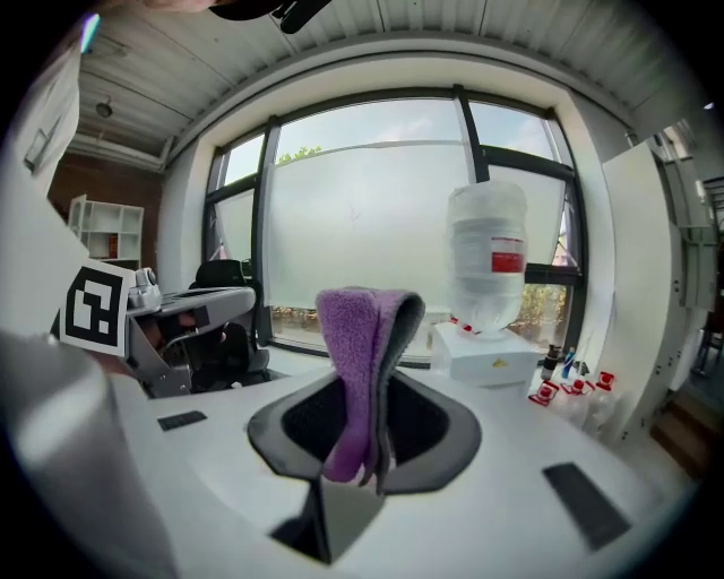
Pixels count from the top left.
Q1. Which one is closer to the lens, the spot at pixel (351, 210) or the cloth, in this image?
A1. cloth

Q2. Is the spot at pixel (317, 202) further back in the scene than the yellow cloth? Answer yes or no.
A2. Yellow cloth not visible.

